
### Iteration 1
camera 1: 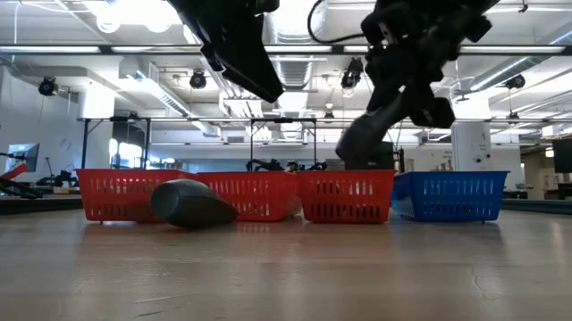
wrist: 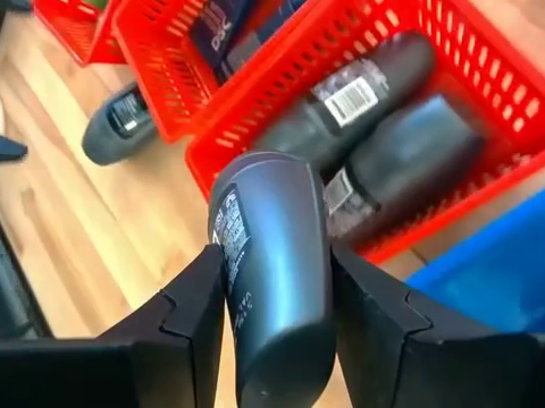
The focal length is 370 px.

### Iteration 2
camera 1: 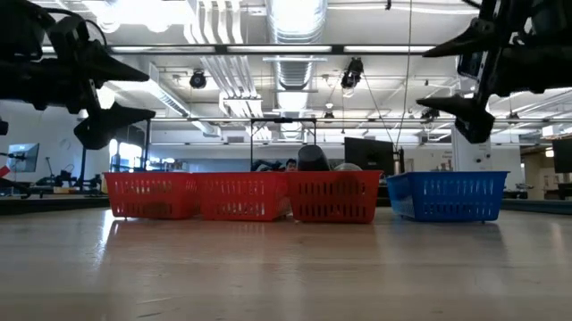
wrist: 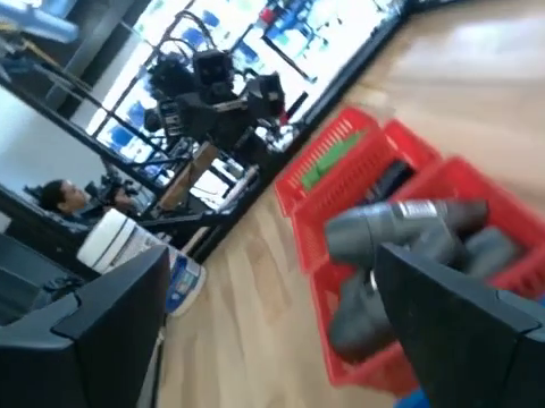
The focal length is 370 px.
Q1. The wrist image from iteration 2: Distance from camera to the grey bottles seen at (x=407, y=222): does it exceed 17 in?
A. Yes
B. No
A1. B

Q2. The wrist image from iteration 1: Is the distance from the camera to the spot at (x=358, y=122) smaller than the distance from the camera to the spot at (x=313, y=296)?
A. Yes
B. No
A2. B

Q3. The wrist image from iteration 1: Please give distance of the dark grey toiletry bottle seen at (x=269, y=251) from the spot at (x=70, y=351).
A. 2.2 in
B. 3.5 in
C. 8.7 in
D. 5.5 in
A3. A

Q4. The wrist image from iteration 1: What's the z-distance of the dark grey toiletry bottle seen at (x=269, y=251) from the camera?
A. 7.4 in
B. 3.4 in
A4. B

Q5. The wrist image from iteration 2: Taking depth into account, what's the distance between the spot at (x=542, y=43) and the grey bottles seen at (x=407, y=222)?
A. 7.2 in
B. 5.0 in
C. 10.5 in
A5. C

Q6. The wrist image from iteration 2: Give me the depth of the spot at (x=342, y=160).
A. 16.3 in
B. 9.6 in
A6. A

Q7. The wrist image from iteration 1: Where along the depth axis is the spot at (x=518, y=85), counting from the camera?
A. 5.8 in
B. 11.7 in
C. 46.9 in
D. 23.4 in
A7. A

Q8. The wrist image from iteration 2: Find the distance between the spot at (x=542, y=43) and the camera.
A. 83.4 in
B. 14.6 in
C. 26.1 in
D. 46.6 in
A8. B

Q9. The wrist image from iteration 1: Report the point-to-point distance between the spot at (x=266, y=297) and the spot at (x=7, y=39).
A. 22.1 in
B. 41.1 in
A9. A

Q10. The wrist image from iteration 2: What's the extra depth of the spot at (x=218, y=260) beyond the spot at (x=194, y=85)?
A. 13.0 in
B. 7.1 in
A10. B

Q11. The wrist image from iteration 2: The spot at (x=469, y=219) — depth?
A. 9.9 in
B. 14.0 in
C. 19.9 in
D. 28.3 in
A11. A

